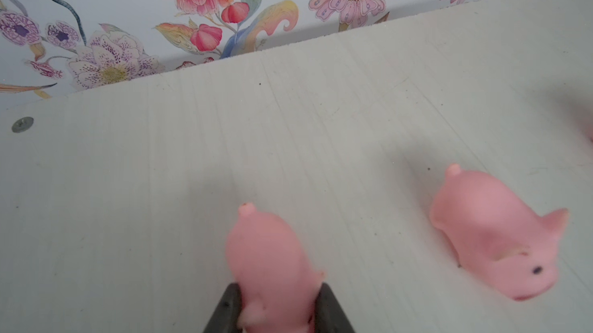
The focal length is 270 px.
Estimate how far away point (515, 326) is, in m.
0.101
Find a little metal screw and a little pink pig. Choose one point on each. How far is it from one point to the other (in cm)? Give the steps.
Little metal screw: at (22, 125), depth ~ 16.8 cm
Little pink pig: at (503, 240), depth ~ 9.5 cm
Difference across the image ~ 24.3 cm
Depth difference = 16.8 - 9.5 = 7.3 cm
Straight-line distance = sqrt(difference across the image**2 + depth difference**2) = sqrt(24.3**2 + 7.3**2) = 25.4 cm
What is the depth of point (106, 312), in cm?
10.9
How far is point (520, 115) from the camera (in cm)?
15.8
